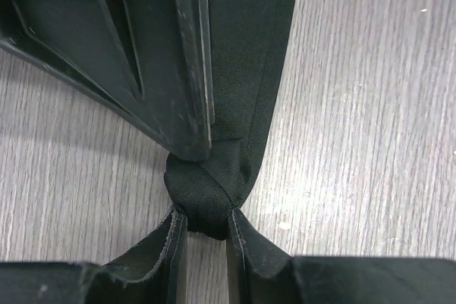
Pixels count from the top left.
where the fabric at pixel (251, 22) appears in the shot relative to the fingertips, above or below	above
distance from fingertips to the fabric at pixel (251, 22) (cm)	10
